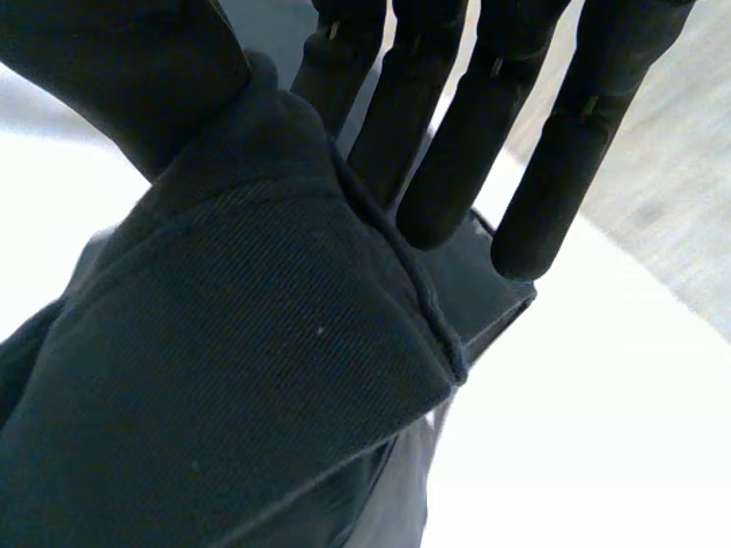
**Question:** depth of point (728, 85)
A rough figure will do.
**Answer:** 61 cm

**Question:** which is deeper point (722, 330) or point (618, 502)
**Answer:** point (722, 330)

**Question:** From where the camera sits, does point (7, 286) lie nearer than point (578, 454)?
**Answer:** yes

